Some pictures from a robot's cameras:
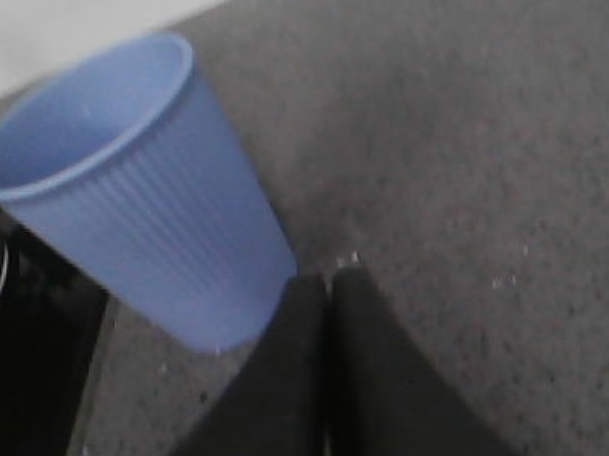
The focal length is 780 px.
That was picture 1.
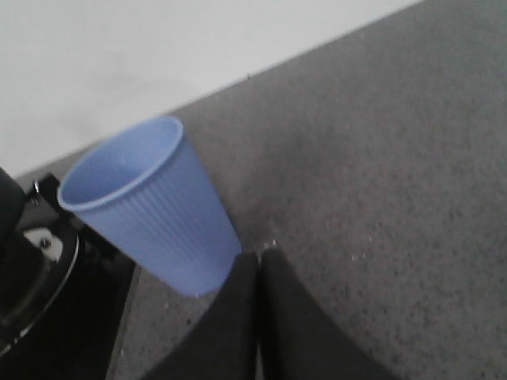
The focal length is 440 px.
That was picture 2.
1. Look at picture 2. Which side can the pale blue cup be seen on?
left
